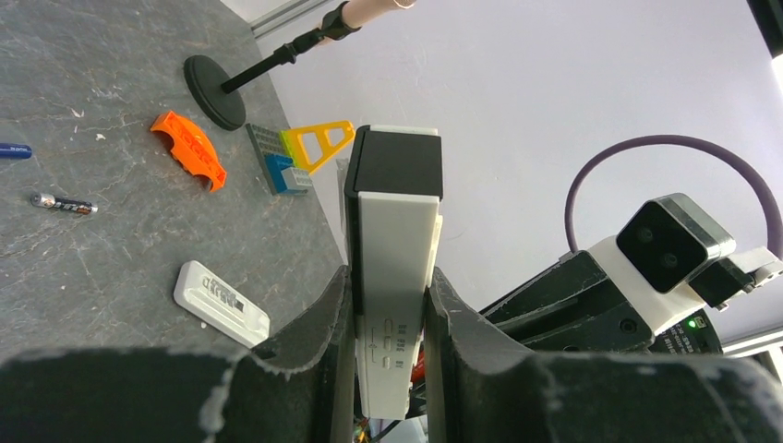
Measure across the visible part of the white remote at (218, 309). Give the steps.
Physical size ≈ 4.1 cm
Edge pixels: (209, 323), (233, 290)
Size in pixels = √((233 − 209)² + (323 − 290)²) = 41 px
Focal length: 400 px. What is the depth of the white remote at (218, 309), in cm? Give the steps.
Depth = focal length × physical size / size in pixels = 400 × 4.1 / 41 = 40.0 cm
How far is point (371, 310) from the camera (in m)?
0.122
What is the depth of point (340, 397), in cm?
8.4
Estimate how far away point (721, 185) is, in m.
0.785
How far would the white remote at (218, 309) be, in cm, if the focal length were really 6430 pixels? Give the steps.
Depth = focal length × physical size / size in pixels = 6430 × 4.1 / 41 = 643.0 cm
